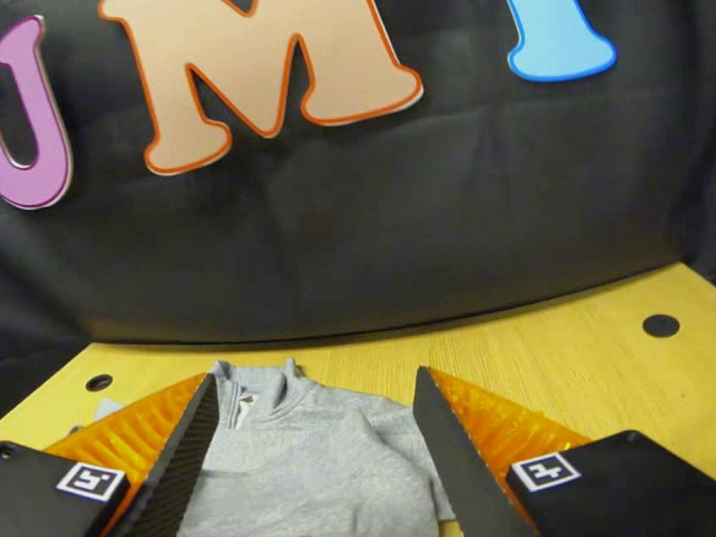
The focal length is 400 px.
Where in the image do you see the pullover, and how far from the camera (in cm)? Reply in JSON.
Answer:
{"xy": [313, 479], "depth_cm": 31.5}

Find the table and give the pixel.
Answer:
(630, 400)

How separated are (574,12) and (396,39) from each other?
273 mm

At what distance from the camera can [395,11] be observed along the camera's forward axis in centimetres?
37.5

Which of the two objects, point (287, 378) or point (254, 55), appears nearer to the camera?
point (254, 55)

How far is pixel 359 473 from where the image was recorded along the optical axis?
312 mm

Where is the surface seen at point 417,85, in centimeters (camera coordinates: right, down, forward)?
(7.6, -24.1, 41.3)

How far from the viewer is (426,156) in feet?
1.459

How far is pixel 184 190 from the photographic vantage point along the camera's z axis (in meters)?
0.467

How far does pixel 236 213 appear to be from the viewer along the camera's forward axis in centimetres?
48.1

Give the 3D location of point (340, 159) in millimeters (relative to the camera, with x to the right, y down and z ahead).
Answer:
(-20, -146, 450)

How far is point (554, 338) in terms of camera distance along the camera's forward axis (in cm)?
45.6

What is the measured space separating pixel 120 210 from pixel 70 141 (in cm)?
14.5

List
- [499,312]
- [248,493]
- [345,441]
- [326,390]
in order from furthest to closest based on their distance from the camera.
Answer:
[499,312], [326,390], [345,441], [248,493]

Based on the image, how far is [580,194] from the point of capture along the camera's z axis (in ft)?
1.499

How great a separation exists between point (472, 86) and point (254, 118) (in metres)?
0.272

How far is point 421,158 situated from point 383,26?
19.2 cm

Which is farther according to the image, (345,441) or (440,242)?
(440,242)

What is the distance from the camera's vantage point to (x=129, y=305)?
553 millimetres
